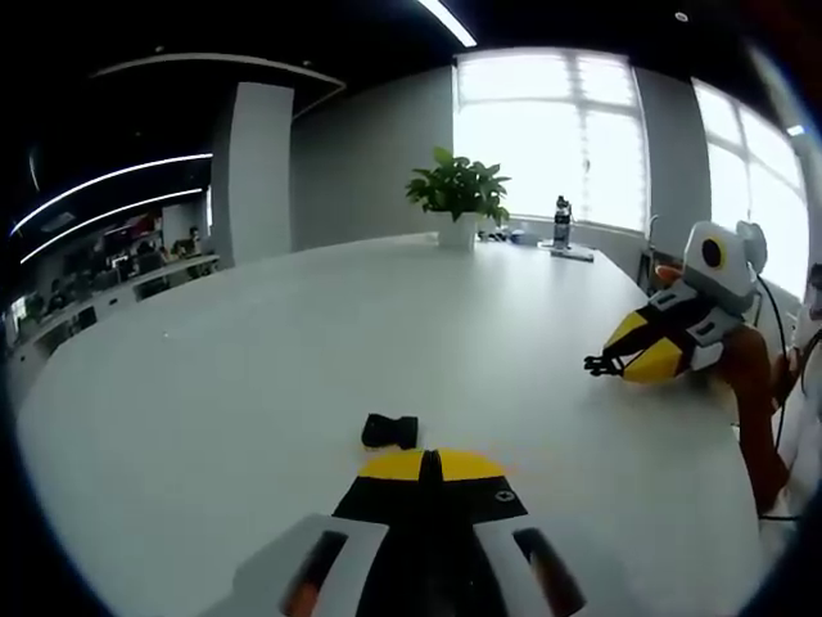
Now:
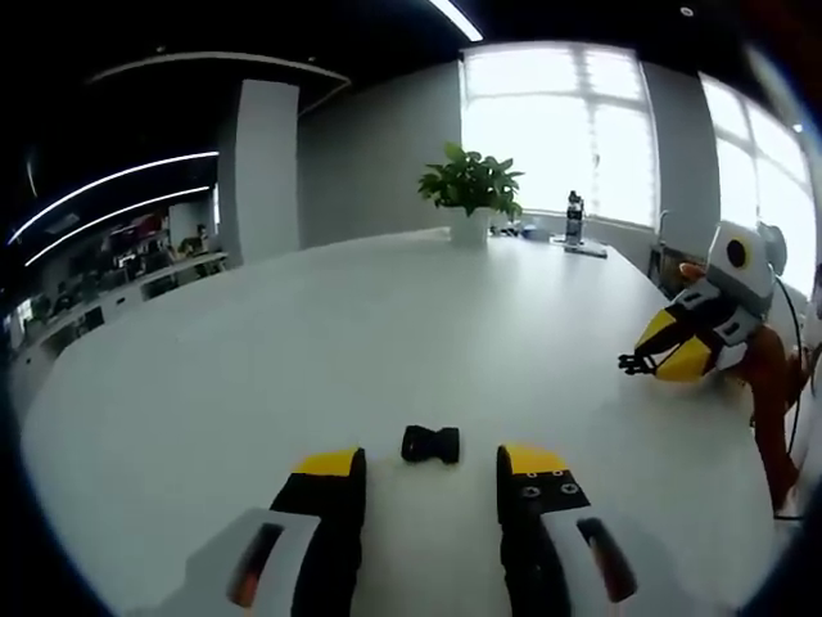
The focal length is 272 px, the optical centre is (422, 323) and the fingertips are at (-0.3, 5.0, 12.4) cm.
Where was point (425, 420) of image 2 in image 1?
[390, 411]
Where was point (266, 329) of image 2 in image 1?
[255, 327]
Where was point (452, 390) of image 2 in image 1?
[438, 391]
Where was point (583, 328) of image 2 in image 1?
[570, 332]
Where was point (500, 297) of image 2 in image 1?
[487, 301]
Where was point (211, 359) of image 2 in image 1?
[202, 354]
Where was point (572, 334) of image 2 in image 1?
[559, 338]
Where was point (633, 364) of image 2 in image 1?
[600, 365]
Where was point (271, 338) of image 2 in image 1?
[259, 335]
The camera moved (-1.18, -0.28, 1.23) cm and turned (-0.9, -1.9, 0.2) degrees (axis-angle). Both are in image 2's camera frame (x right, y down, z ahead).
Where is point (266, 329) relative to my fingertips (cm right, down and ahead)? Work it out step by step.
Same point in image 1: (255, 327)
Lens distortion: too large to triangulate
Depth ≈ 26.9 cm
Right of the camera ≈ -17.5 cm
Down from the camera ≈ 0.7 cm
Offset = (right, down, depth) − fingertips = (-17.5, 0.7, 26.9) − (-0.3, 5.0, 12.4) = (-17.2, -4.3, 14.5) cm
Between the fingers? no
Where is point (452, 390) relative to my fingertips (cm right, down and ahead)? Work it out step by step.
Same point in image 1: (438, 391)
Lens distortion: small
Corrected for the turn = (438, 391) rotated by (0.9, 1.9, -0.2) degrees = (447, 387)
Parallax in x = 447 − 452 = -5 px, too small to triangulate
Depth ≈ 17.3 cm
Right of the camera ≈ 2.0 cm
Down from the camera ≈ 4.4 cm
Offset = (right, down, depth) − fingertips = (2.0, 4.4, 17.3) − (-0.3, 5.0, 12.4) = (2.3, -0.6, 4.9) cm
Between the fingers? no
